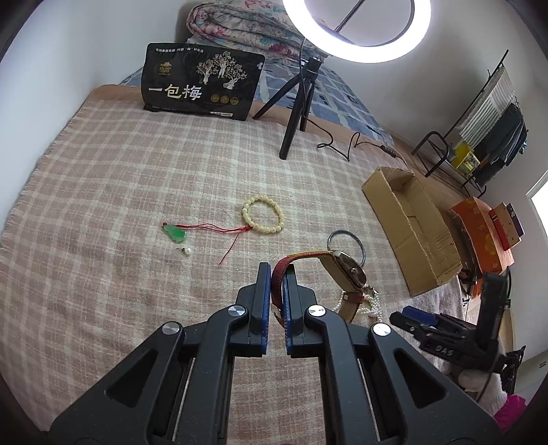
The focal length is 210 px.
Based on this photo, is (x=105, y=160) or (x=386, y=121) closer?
(x=105, y=160)

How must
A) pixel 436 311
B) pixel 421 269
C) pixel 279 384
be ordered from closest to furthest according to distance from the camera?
1. pixel 279 384
2. pixel 421 269
3. pixel 436 311

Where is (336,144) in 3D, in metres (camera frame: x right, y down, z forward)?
(0.155, -0.177, 0.491)

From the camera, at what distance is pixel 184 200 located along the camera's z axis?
264 millimetres

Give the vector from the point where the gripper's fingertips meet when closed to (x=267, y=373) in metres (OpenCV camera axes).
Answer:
(-0.007, 0.136, 0.051)

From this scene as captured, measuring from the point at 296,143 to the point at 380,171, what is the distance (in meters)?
0.182

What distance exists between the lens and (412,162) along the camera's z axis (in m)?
1.610

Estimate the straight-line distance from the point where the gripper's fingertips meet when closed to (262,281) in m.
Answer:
0.036

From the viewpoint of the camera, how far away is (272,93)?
0.596 m

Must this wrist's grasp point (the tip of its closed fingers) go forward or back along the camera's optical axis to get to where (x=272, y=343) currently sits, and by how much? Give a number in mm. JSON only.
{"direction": "forward", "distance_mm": 73}

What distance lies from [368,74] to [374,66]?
0.099 meters

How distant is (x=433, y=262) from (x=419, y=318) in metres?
0.230

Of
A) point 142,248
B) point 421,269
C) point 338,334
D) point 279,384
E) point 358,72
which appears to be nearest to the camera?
point 338,334

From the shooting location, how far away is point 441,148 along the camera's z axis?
165.5cm

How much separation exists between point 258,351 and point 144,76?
1.493 feet

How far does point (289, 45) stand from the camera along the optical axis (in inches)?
31.41

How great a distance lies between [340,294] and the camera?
10.44 inches

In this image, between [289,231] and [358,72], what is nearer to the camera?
[289,231]

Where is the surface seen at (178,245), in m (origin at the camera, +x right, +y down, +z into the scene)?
(-0.113, 0.035, 0.230)

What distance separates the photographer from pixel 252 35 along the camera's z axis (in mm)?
734

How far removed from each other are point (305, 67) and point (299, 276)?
0.349 meters

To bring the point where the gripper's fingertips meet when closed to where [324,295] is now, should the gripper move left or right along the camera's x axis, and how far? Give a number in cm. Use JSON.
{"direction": "right", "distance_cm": 6.5}

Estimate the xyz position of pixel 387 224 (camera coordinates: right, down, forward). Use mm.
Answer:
(212, 16, 359)

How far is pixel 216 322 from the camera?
6.7 centimetres

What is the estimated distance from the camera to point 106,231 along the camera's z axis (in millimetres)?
197

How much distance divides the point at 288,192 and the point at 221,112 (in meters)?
0.221
